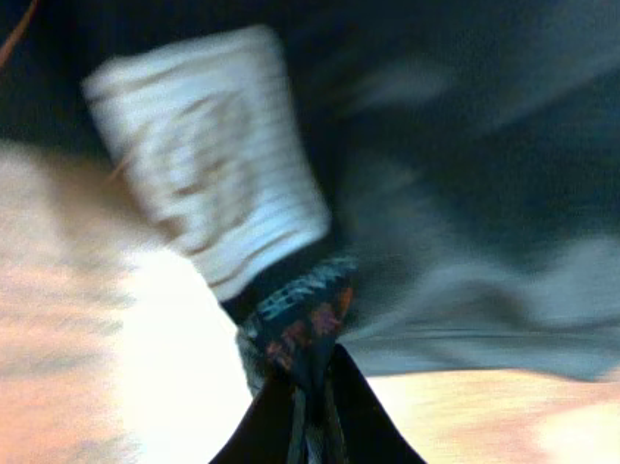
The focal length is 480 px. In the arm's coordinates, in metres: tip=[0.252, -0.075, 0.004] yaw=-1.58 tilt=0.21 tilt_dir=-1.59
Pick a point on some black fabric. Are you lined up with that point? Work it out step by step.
Black fabric: pixel (535, 75)
Where the gripper would land: (295, 312)
Offset right in the image ≈ 0.050 m
Offset up in the image ≈ 0.053 m
Image right, in the arm's axes = (cos(yaw), sin(yaw)) = (cos(-1.58), sin(-1.58)) = (-0.009, -1.000)
Image up, in the arm's axes = (-sin(yaw), cos(yaw)) = (1.000, -0.009)
Move = offset right × image right + offset up × image up = 0.050 × (-0.009, -1.000) + 0.053 × (1.000, -0.009) = (0.053, -0.050) m
Target = tip + move = (0.252, -0.075) + (0.053, -0.050) = (0.305, -0.125) m
Length of the move = √(0.053² + (-0.050)²) = 0.073 m
Lined up (within 0.02 m)? 0.073 ≥ 0.02, so no
